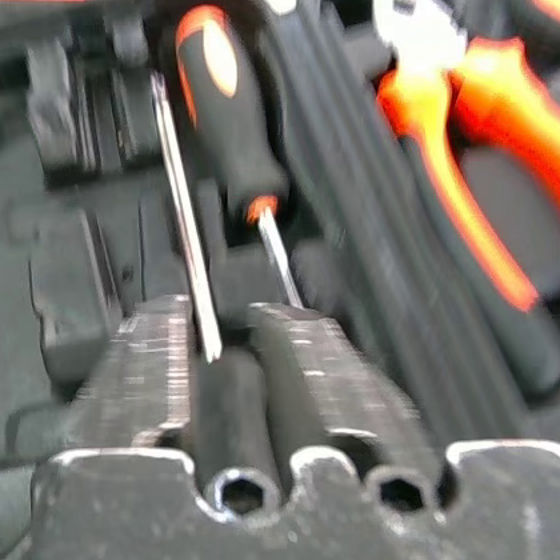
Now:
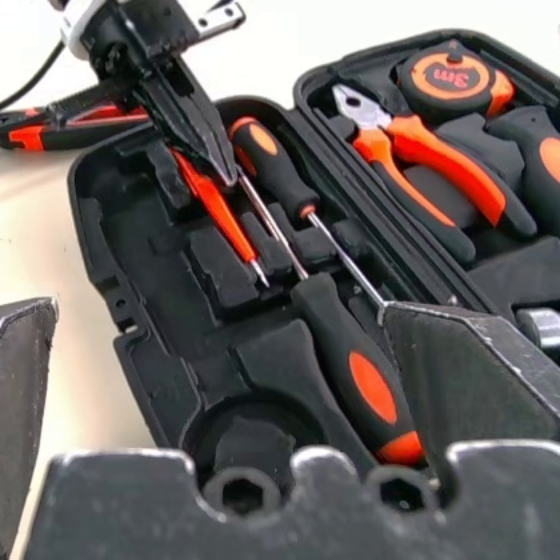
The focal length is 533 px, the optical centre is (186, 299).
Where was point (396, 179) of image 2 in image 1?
[441, 177]
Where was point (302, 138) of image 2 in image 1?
[289, 68]
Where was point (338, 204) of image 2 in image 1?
[315, 209]
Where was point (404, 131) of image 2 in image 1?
[484, 75]
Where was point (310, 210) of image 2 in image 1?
[263, 209]
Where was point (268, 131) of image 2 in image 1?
[238, 44]
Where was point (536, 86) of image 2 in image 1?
out of view
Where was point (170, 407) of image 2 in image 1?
out of view
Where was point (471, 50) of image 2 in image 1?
out of view
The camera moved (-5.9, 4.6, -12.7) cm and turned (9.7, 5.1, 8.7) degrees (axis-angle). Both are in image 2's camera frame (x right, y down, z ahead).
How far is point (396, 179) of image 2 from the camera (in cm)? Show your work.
Same point in image 1: (441, 177)
Lens distortion: small
Corrected for the turn = (441, 177) rotated by (-9.7, -5.1, -8.7) degrees = (366, 241)
Parallax in y = 241 - 179 = 62 px
Pixels from centre = 241 - 299 = -58 px
Depth = (focal length * move down - pixels from centre * move ahead) / parallax = (533 * 4.6 - (-58) * (-12.7)) / 62 = (2451.8 - 736.6) / 62 = 1715.2 / 62 = 27.7 cm
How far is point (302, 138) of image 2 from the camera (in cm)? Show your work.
Same point in image 1: (289, 68)
Lens distortion: small
Corrected for the turn = (289, 68) rotated by (-9.7, -5.1, -8.7) degrees = (209, 162)
Parallax in x = 209 - 302 = -93 px
Pixels from centre = 209 - 186 = 23 px
Depth = (focal length * move right - pixels from centre * move ahead) / parallax = (533 * (-5.9) - 23 * (-12.7)) / (-93) = (-3144.7 - (-292.1)) / (-93) = -2852.6 / (-93) = 30.7 cm
